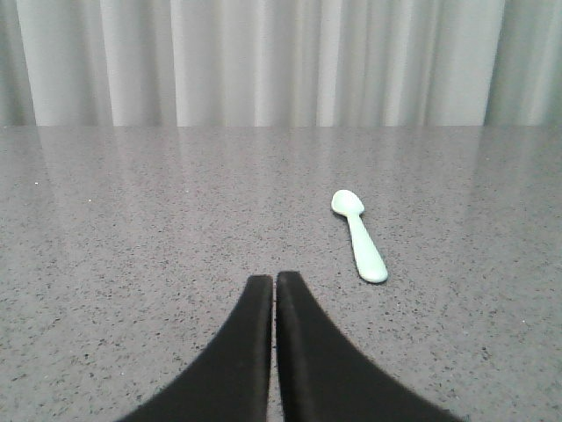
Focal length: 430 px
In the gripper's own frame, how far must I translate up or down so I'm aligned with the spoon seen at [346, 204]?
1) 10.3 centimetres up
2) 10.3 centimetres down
2
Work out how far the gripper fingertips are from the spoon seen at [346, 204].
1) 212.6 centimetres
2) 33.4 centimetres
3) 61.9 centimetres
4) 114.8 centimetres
2
